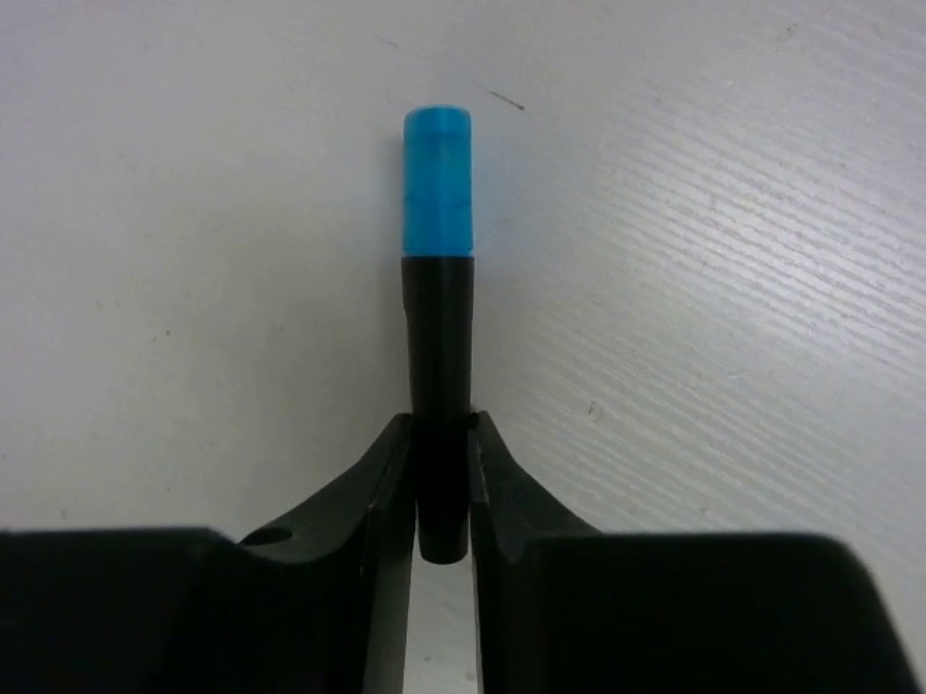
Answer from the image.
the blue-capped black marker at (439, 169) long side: 11 centimeters
